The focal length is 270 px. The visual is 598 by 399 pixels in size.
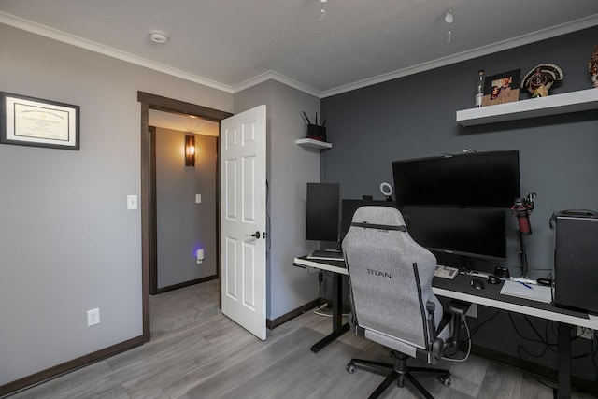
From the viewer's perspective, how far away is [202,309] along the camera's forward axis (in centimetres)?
316

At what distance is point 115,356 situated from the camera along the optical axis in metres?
2.26

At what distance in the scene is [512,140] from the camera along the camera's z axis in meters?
2.14

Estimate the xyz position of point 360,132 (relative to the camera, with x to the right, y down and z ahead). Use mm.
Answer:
(677, -744, 3012)

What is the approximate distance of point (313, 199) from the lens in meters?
2.76

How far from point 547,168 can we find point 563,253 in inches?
33.2

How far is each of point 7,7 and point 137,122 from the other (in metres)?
0.96

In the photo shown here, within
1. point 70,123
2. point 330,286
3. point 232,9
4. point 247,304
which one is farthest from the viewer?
point 330,286

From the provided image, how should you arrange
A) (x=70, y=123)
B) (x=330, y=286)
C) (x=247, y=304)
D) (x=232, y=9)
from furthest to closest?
1. (x=330, y=286)
2. (x=247, y=304)
3. (x=70, y=123)
4. (x=232, y=9)

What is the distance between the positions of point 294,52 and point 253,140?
83 cm

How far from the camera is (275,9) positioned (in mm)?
1731

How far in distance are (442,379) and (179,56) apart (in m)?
3.25

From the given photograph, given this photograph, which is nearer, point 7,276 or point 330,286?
point 7,276

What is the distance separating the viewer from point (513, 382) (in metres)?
1.95

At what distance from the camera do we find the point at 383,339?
170 centimetres

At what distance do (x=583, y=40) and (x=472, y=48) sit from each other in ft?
2.16

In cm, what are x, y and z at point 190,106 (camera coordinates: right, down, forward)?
(-108, -93, 271)

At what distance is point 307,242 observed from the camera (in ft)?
10.5

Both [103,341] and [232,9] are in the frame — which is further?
[103,341]

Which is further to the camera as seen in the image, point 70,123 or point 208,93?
point 208,93

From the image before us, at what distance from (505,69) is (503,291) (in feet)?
5.57

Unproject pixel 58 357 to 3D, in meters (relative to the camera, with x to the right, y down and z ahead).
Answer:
(-1.78, 1.17, 2.02)

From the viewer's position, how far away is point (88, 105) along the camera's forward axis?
2.14m
